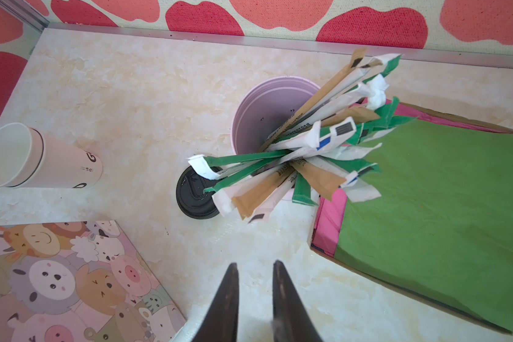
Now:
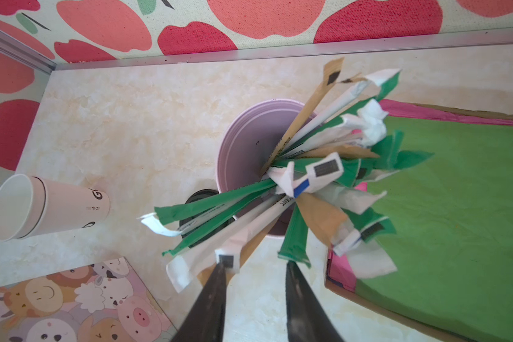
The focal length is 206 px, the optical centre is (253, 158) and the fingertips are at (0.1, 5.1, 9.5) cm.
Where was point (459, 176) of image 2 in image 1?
[427, 166]
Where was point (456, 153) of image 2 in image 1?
[427, 147]
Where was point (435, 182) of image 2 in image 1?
[408, 170]
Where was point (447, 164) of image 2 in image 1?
[419, 155]
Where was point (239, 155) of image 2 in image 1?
[246, 127]
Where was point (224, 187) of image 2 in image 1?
[237, 151]
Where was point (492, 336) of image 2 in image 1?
[438, 292]
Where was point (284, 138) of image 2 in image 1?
[298, 112]
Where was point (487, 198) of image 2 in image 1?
[446, 186]
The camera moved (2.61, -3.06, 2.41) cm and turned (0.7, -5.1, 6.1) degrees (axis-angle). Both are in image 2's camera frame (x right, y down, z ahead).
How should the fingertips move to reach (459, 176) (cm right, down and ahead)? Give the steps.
Match in image 1: (427, 166)
Lens distortion: small
Without the rotation = (427, 166) rotated by (-0.7, 5.1, -6.1) degrees = (461, 148)
Parallax in y = 148 - 176 = -28 px
Pixels from centre = 148 - 158 = -10 px
Depth = (focal length × move down - pixels from centre × move ahead) / parallax = (206 × (-3.06) - (-10) × 2.41) / (-28) = (-630.36 - (-24.1)) / (-28) = -606.26 / (-28) = 21.7 cm
Right of the camera ≈ 21.9 cm
Down from the camera ≈ 1.8 cm
Offset = (right, down, depth) - fingertips = (21.9, 1.8, 21.7) - (0.1, 5.1, 9.5) = (21.8, -3.3, 12.2) cm
Would the fingertips close on that exact spot? no
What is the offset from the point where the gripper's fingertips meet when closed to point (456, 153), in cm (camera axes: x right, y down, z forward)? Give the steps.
Match in image 1: (427, 147)
Lens distortion: small
Without the rotation = (427, 147) rotated by (-0.7, 5.1, -6.1) degrees = (459, 128)
Parallax in y = 128 - 153 = -25 px
Pixels from centre = 128 - 158 = -30 px
Depth = (focal length × move down - pixels from centre × move ahead) / parallax = (206 × (-3.06) - (-30) × 2.41) / (-25) = (-630.36 - (-72.3)) / (-25) = -558.06 / (-25) = 22.3 cm
Right of the camera = (x - centre x) × depth / focal length = (456 - 253) × 22.3 / 206 = 22.0 cm
Down from the camera = (y - centre y) × depth / focal length = (153 - 158) × 22.3 / 206 = -0.5 cm
Offset = (right, down, depth) - fingertips = (22.0, -0.5, 22.3) - (0.1, 5.1, 9.5) = (21.9, -5.6, 12.8) cm
Would the fingertips close on that exact spot? no
